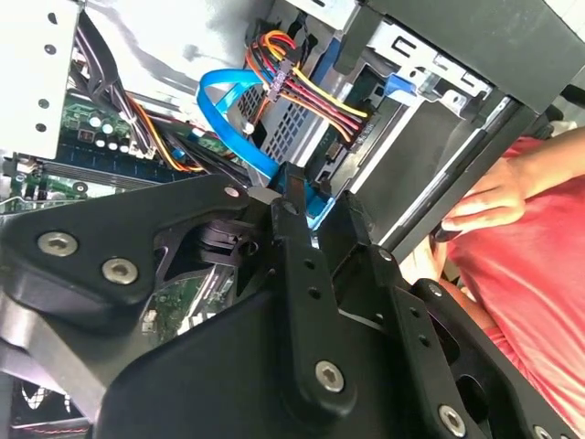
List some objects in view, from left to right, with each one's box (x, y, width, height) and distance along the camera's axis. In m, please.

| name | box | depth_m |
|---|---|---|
| green circuit board | [0, 173, 123, 41] | 0.301 |
| green circuit board | [61, 94, 70, 44] | 0.273 |
| black cable bundle | [70, 11, 84, 143] | 0.178 |
| green circuit board | [150, 277, 55, 66] | 0.437 |
| multicolored wire bundle | [246, 30, 122, 112] | 0.168 |

